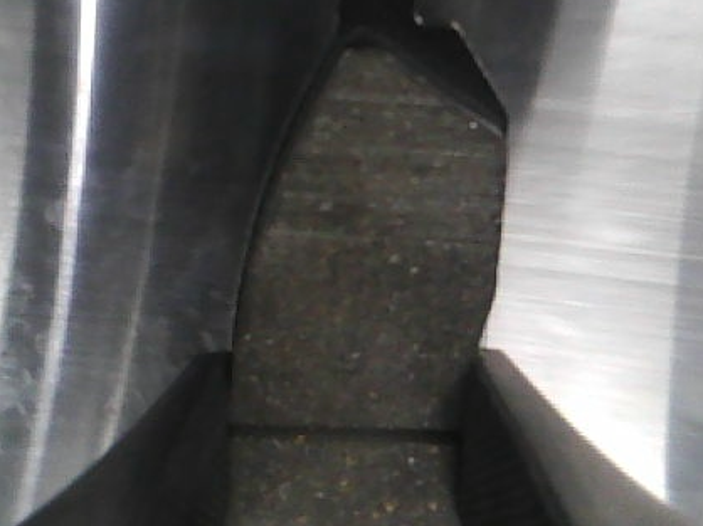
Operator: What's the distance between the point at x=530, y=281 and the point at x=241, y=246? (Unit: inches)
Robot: Around 2.0 in, point to point.
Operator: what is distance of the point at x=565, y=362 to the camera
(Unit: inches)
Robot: Estimated at 5.8 in.
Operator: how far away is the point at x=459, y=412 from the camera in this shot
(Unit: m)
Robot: Around 0.134 m.
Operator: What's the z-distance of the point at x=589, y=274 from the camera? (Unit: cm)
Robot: I'd estimate 14.2 cm.
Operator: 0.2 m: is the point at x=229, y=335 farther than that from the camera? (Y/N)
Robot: N
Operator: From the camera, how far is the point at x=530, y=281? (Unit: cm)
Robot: It's roughly 14.3 cm from the lens.
